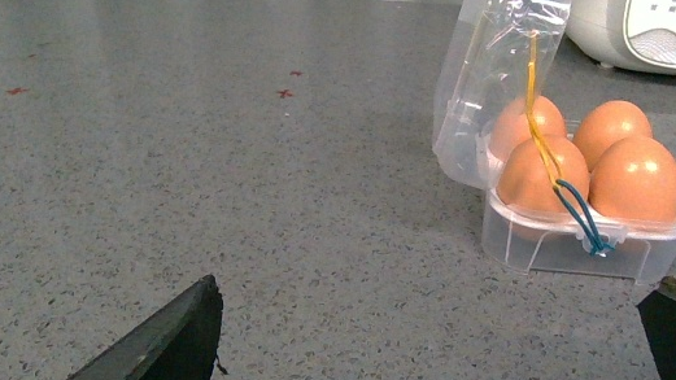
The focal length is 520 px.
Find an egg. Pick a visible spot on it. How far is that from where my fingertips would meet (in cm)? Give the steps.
Where the fingertips would meet: pixel (431, 295), depth ≈ 10.2 cm
Egg: pixel (636, 178), depth ≈ 22.9 cm
Forward = object depth - fingertip depth = 22.9 - 10.2 = 12.7 cm
Right of the fingertips ≈ 10.2 cm
Down from the fingertips ≈ -2.5 cm
Straight-line distance = sqrt(forward^2 + right^2 + down^2) = sqrt(12.7^2 + 10.2^2 + (-2.5)^2) = 16.5 cm
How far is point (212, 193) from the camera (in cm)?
29.4
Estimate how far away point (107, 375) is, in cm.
7.2
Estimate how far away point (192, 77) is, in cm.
44.2
